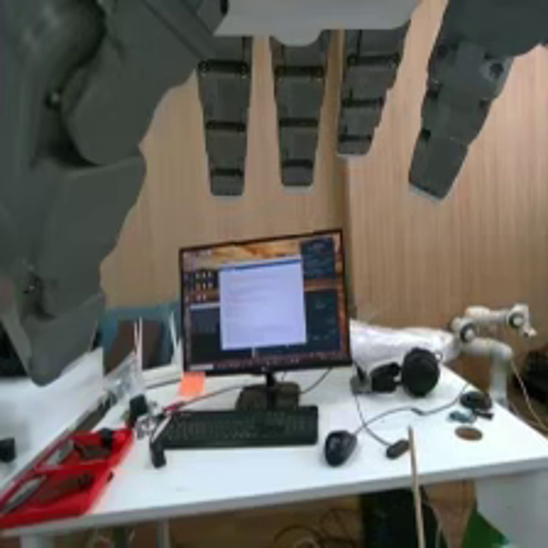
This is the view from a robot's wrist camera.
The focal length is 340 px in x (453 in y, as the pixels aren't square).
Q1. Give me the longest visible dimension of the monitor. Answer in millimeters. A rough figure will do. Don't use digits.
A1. five hundred twenty-five millimetres

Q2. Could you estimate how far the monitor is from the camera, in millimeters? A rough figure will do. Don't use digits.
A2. one thousand fifty-four millimetres

